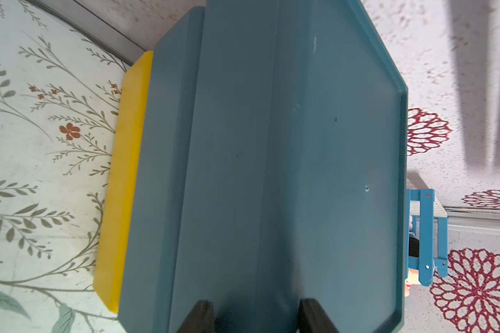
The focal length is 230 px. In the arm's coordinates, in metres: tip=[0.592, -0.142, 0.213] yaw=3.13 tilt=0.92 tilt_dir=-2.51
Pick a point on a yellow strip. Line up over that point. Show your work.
Yellow strip: pixel (116, 221)
Going straight down, the gripper lands at: (262, 311)
Offset right in the image ≈ -0.014 m
Offset up in the image ≈ 0.023 m
Image right, in the arm's axes = (cos(yaw), sin(yaw)) = (cos(3.13), sin(3.13)) = (-1.000, 0.012)
Image up, in the arm's axes = (-sin(yaw), cos(yaw)) = (-0.012, -1.000)
Move = offset right · image right + offset up · image up = -0.014 · (-1.000, 0.012) + 0.023 · (-0.012, -1.000) = (0.014, -0.023) m
New position = tip + move = (0.592, -0.142) + (0.014, -0.023) = (0.606, -0.165) m
Length of the move = √(0.014² + (-0.023)²) = 0.027 m
Lined up before moving (within 0.02 m)? 0.027 ≥ 0.02, so no
